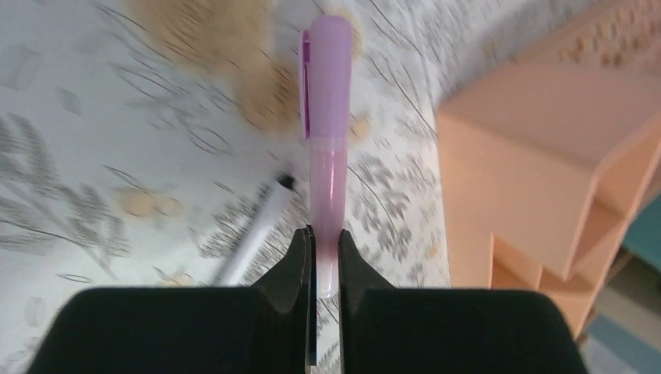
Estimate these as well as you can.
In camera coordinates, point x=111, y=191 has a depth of 4.9 inches.
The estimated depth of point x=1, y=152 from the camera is 4.0 inches.
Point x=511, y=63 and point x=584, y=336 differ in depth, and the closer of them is point x=511, y=63.
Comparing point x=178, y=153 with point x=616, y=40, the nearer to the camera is point x=178, y=153.
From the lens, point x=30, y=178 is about 4.3 inches away.
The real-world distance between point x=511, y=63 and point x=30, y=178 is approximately 9.6 inches.
